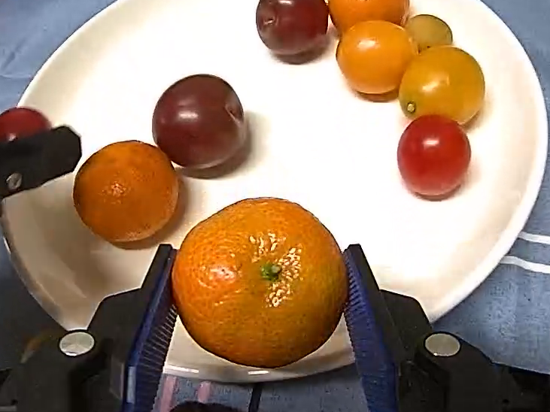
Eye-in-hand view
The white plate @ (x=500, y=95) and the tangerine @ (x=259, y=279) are 15.0cm apart.
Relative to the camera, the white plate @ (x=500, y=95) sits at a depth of 18.9cm.
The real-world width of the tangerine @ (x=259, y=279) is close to 4.0cm.
